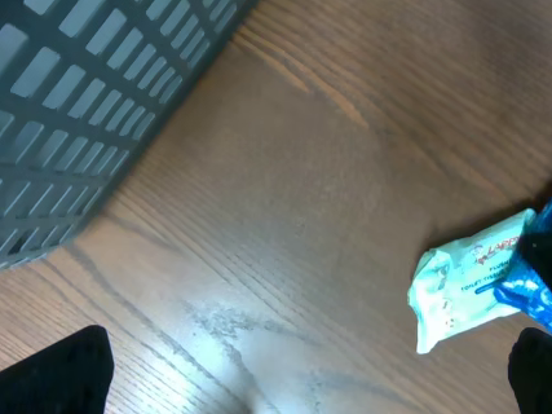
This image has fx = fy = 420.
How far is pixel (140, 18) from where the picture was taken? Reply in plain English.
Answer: The distance from the camera to pixel (140, 18) is 0.236 m.
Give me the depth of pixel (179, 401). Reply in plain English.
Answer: From the lens, pixel (179, 401) is about 0.378 m away.
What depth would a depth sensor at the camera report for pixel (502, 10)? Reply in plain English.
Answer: From the viewpoint of this photo, pixel (502, 10) is 0.356 m away.
